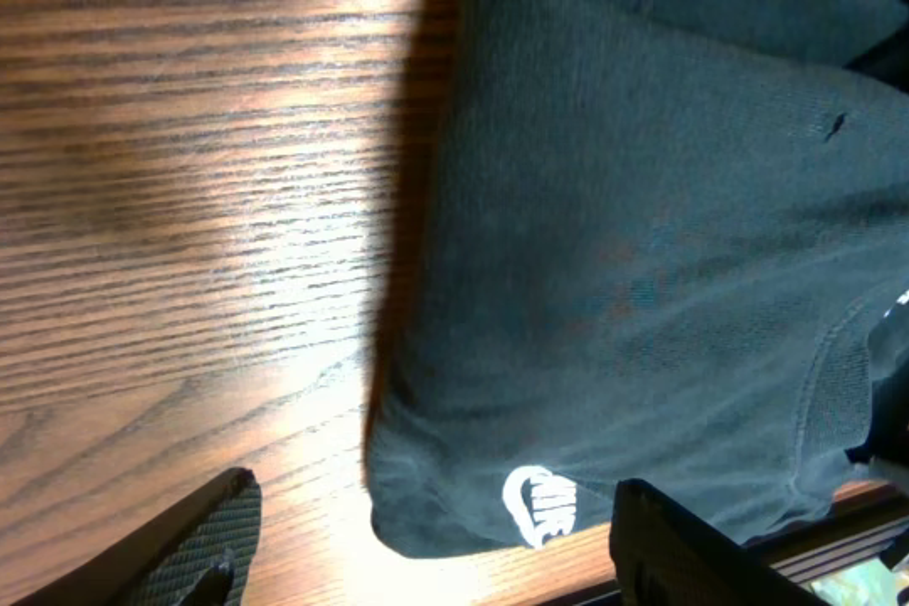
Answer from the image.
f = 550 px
Along the gripper's pointing direction, would the black cloth @ <701, 199> lie beyond a 7 cm advance? Yes or no?
Answer: No.
Along the gripper's pointing direction, would the logo @ <536, 494> lie beyond a 8 cm advance? Yes or no?
Answer: No.
side-to-side offset of the logo @ <536, 494> from fingertips
Use cm.
Answer: 3.1 cm to the right.
Based on the wrist camera, what up or down move of the end effector aligns it with the black cloth @ <701, 199> (cm)?
Answer: 4.0 cm up.
What's the left-right separation from the fingertips to the black cloth @ <701, 199> (cm)?
Answer: 5.8 cm to the right.
